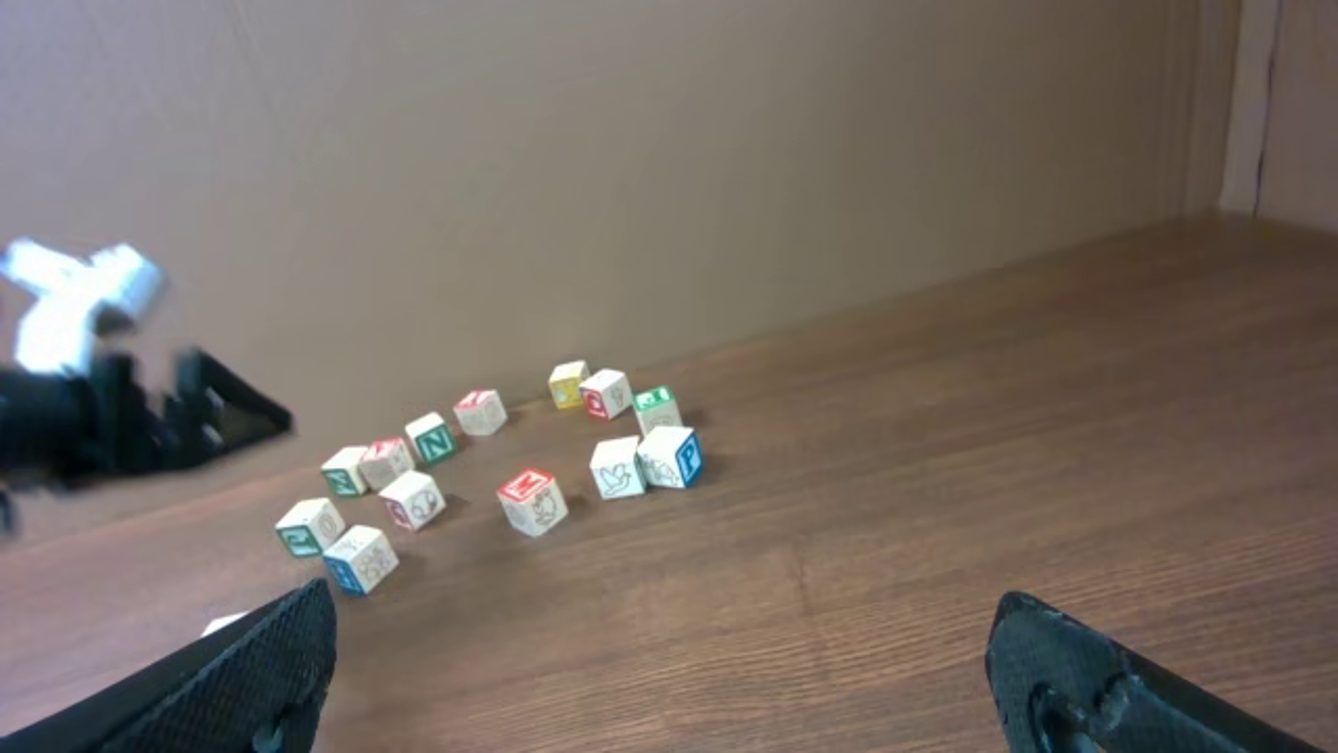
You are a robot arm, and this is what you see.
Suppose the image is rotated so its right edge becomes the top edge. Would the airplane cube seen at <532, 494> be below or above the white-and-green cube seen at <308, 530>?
above
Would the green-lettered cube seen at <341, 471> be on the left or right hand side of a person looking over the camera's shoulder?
left
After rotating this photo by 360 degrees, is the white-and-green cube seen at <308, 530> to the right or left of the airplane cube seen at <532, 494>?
left
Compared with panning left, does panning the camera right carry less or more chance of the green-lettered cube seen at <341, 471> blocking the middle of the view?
less
